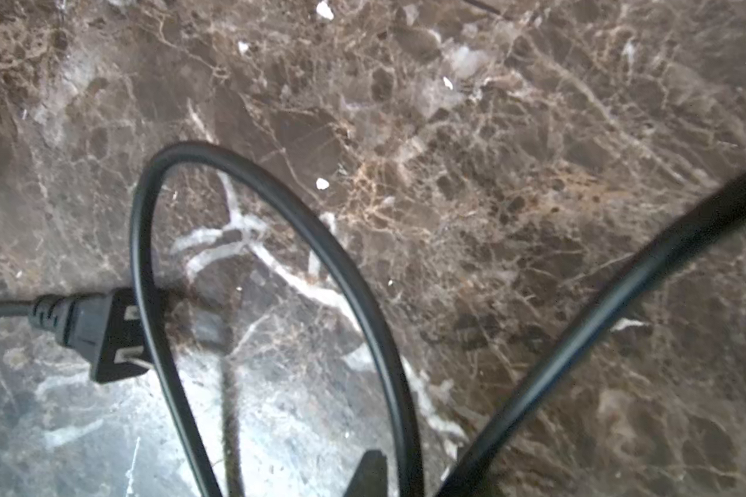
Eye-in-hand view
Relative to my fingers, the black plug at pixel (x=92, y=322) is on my left.
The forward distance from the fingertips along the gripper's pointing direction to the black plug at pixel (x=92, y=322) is 3.5 centimetres.
